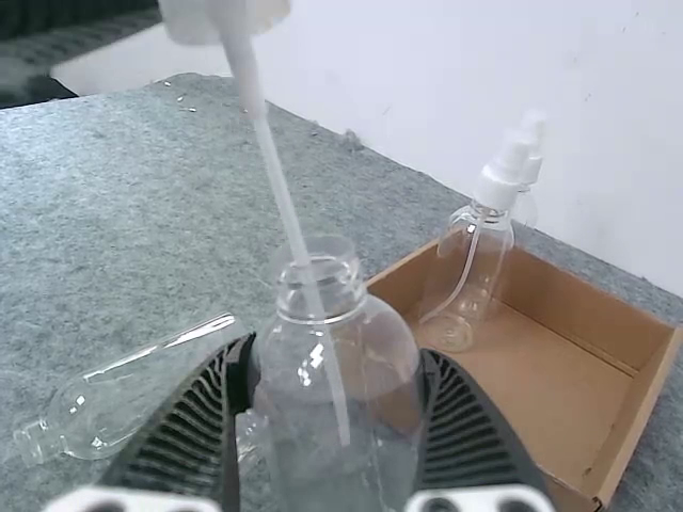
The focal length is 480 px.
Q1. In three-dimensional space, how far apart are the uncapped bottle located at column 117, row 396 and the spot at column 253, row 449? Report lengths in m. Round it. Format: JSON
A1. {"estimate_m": 0.08}

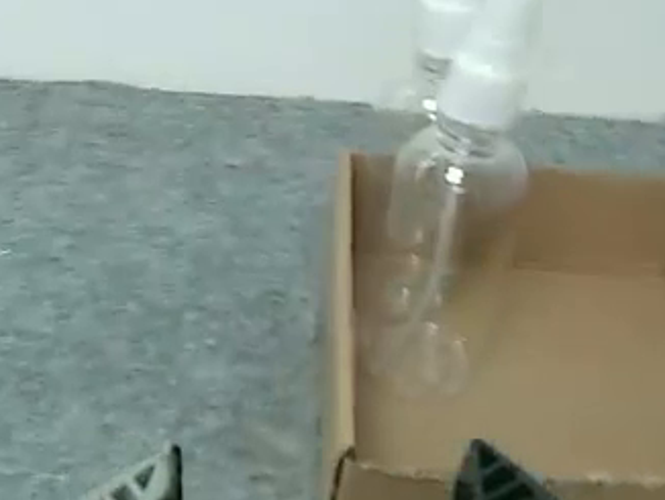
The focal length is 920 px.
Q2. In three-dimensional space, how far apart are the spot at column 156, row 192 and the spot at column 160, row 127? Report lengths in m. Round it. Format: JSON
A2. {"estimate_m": 0.05}

